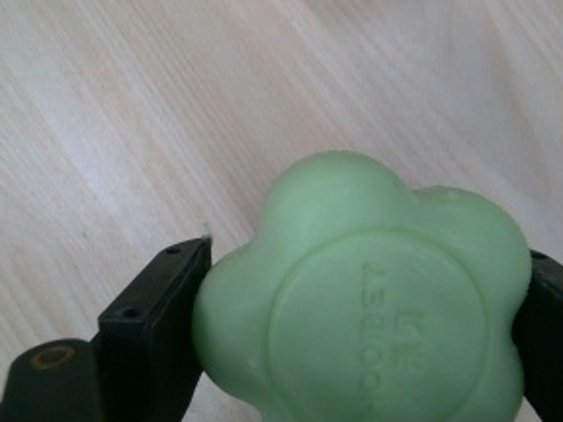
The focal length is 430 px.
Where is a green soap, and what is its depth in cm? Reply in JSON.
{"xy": [356, 309], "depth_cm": 6.9}
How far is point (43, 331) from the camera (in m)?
0.15
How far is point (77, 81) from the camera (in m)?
0.15
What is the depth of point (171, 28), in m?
0.15
